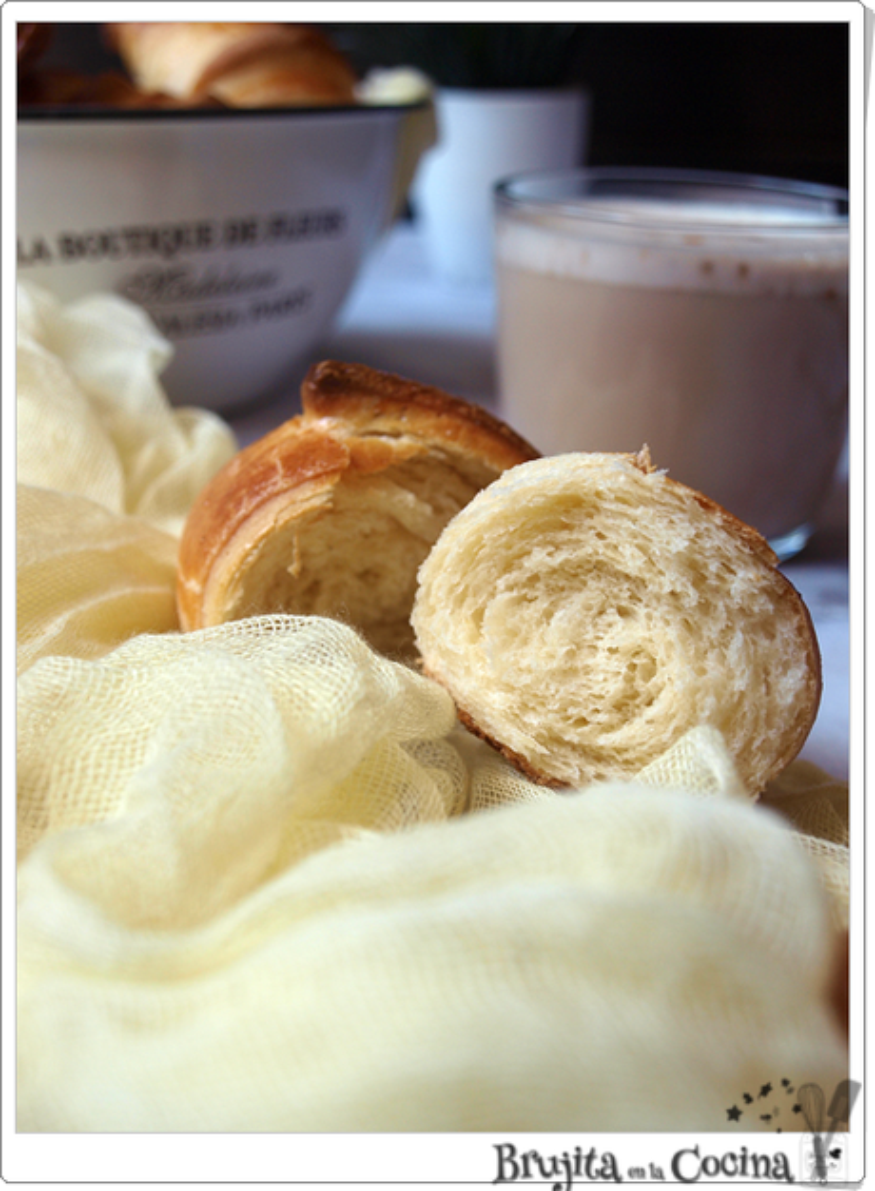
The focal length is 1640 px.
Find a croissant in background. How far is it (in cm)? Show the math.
Location: (341, 505)
Edge pixels: (181, 611), (482, 410)
Size in the image = √((482 − 181)² + (611 − 410)²) = 362 px
Real size ≈ 6.8 cm
Distance = focal length × real size ÷ size in the image = 1640 × 6.8 ÷ 362 = 30.8 cm
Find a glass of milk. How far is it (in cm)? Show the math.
Location: (681, 330)
Edge pixels: (495, 196), (841, 444)
Size in the image = √((841 − 495)² + (444 − 196)²) = 426 px
Real size ≈ 10.3 cm
Distance = focal length × real size ÷ size in the image = 1640 × 10.3 ÷ 426 = 39.7 cm
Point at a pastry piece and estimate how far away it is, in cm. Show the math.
Location: (615, 624)
Edge pixels: (425, 567), (816, 685)
Size in the image = √((816 − 425)² + (685 − 567)²) = 408 px
Real size ≈ 6.9 cm
Distance = focal length × real size ÷ size in the image = 1640 × 6.9 ÷ 408 = 27.7 cm
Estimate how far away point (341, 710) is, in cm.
25.4
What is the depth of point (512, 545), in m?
0.280
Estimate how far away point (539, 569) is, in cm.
28.1
